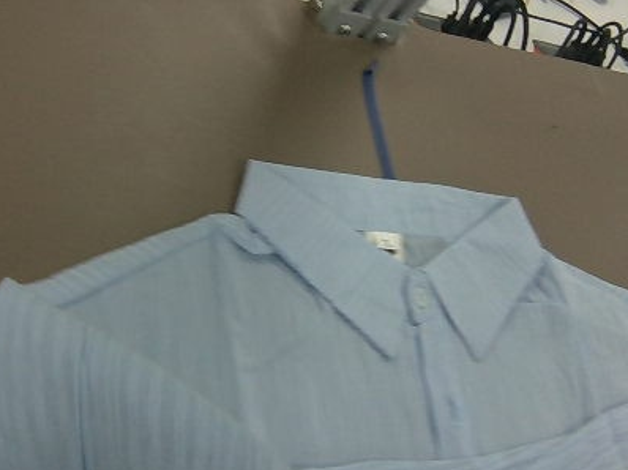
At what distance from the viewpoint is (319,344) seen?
39.8 cm

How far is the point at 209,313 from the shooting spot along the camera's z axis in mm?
373

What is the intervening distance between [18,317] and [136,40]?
0.205 m

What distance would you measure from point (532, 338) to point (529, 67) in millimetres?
263

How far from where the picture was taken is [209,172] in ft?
1.359

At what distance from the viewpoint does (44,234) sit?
0.348 m

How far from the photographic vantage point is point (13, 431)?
275 mm

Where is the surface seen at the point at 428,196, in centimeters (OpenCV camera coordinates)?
(7.6, -2.6, 49.6)

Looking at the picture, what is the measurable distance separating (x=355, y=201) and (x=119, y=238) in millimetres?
158

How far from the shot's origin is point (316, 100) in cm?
48.5

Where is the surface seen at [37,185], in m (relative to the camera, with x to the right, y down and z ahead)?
(-0.138, -0.025, 0.357)

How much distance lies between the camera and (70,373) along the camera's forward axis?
0.924 ft

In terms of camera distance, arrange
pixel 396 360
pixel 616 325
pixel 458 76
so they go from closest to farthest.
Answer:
pixel 396 360 → pixel 616 325 → pixel 458 76

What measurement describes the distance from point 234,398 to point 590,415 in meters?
0.246

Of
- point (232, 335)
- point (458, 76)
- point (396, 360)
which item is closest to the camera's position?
point (232, 335)

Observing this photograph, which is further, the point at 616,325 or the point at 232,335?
the point at 616,325

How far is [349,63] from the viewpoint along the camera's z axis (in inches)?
20.36

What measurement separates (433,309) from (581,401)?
0.116 m

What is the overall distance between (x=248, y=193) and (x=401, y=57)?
19.9 cm

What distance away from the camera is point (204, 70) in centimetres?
44.8

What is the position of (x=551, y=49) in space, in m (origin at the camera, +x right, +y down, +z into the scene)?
(0.268, -0.211, 0.845)

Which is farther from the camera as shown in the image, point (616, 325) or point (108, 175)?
point (616, 325)

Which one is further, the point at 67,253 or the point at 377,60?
the point at 377,60
